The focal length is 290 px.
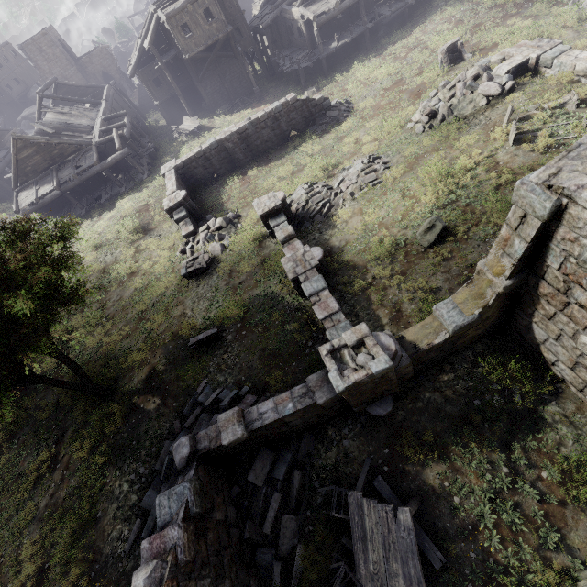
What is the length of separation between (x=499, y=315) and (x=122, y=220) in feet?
73.1

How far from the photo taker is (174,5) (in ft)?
85.6

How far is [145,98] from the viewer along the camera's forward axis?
41938 mm

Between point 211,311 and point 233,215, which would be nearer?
point 211,311

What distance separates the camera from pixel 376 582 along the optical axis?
240 inches

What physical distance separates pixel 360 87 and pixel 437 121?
11.6 meters

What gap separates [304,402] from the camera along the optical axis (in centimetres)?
744

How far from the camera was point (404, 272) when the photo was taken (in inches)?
424

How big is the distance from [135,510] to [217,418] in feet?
15.3

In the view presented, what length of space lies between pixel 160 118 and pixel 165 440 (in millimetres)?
43300

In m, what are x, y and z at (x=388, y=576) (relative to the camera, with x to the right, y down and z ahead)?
(1.93, 5.77, 5.98)

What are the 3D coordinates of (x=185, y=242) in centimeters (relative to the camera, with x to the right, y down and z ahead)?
(-651, -308, 1773)

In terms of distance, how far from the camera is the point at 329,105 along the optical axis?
21.6 meters

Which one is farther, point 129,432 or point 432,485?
point 129,432

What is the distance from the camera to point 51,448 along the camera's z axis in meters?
11.7

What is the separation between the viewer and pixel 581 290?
506 centimetres

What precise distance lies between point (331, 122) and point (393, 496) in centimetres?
2258

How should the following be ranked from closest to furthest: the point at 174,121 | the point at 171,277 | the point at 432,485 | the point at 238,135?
the point at 432,485
the point at 171,277
the point at 238,135
the point at 174,121

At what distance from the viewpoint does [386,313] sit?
1017 cm

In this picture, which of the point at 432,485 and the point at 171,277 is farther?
the point at 171,277

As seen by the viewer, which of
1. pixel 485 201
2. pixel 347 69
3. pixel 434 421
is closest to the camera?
pixel 434 421

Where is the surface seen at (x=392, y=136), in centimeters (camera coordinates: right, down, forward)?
(556, -887, 1655)

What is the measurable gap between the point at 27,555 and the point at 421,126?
77.3ft
